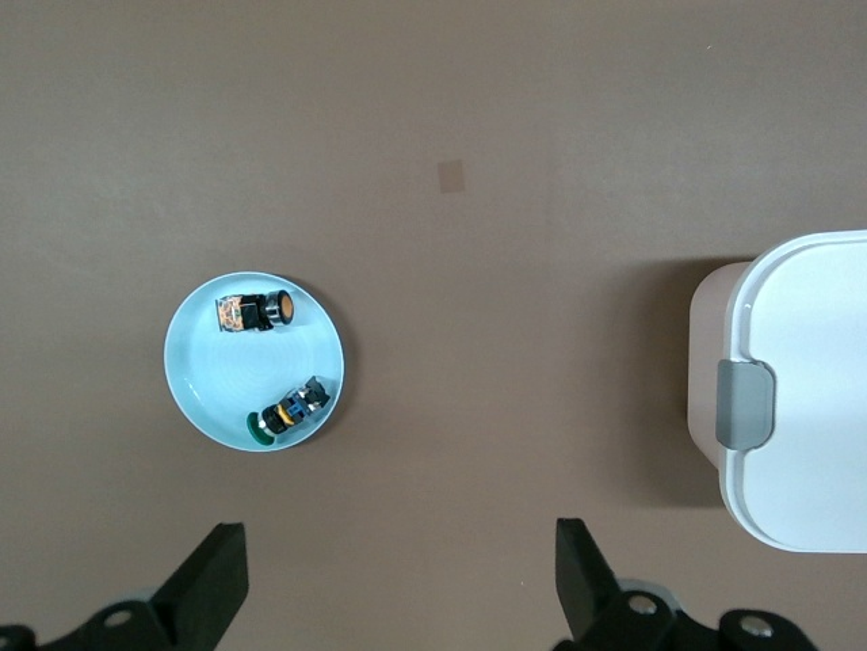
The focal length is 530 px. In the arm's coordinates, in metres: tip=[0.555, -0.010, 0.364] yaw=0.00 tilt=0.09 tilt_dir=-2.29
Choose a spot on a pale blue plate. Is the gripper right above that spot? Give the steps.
Pale blue plate: at (224, 376)
Going straight down, the gripper lands at: (449, 336)
Offset right in the picture ~ -0.236 m
Offset up in the picture ~ -0.040 m
Picture right, in the arm's axes = (cos(yaw), sin(yaw)) = (cos(0.00), sin(0.00)) = (1.000, 0.000)
Picture up, in the arm's axes = (-sin(yaw), cos(yaw)) = (0.000, 1.000)
Move = offset right * picture right + offset up * picture up = -0.236 * (1.000, 0.000) + (-0.040) * (0.000, 1.000) = (-0.236, -0.040) m
Target = tip + move = (0.555, -0.010) + (-0.236, -0.040) = (0.319, -0.050) m
Length of the move = sqrt((-0.236)**2 + (-0.040)**2) = 0.239 m
Lined up (within 0.02 m)? 0.239 >= 0.02, so no
